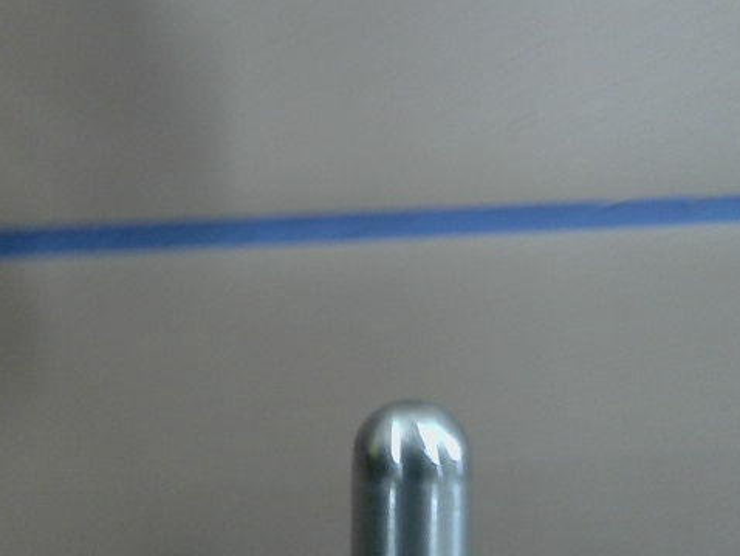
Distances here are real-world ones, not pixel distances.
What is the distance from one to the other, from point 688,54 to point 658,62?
0.036ft

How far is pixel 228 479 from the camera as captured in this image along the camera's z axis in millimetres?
237

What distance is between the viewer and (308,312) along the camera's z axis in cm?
24.1

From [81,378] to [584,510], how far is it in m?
0.173

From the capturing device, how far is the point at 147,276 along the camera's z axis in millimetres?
237

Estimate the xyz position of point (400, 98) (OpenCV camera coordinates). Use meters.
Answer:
(0.010, -0.061, 0.244)

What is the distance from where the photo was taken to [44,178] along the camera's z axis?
0.774 feet

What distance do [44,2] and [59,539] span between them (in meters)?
0.177

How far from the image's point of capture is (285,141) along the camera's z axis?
0.792 feet

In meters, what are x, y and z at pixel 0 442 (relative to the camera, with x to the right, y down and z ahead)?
(-0.119, 0.053, 0.232)

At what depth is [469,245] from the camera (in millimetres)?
245

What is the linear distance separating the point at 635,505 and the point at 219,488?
140 mm

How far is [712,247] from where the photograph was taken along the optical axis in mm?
251

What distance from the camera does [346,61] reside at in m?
0.243

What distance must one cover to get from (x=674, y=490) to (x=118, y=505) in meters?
0.185

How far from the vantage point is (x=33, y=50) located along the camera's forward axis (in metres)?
0.236

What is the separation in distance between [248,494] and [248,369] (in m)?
0.041

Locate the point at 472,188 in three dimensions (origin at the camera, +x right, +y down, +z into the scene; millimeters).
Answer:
(35, -31, 245)
